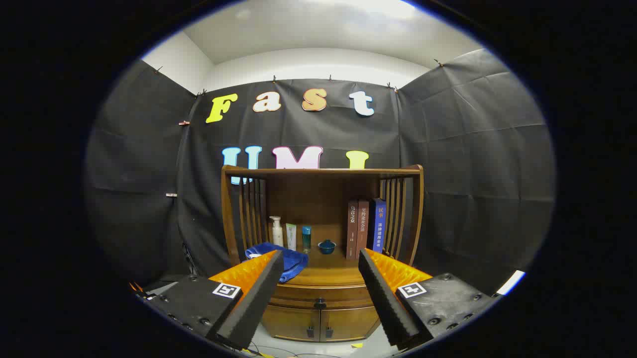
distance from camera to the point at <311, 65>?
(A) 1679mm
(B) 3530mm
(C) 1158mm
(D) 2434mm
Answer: C
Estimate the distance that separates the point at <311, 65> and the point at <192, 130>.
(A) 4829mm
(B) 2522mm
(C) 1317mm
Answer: C
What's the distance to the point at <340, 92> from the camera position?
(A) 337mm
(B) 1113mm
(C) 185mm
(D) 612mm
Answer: B
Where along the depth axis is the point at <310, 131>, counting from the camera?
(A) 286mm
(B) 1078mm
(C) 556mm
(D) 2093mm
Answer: B
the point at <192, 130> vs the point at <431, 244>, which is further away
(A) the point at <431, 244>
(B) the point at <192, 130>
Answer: B
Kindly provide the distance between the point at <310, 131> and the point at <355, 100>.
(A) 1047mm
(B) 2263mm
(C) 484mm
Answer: C
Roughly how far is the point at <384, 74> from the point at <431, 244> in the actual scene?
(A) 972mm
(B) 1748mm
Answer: B
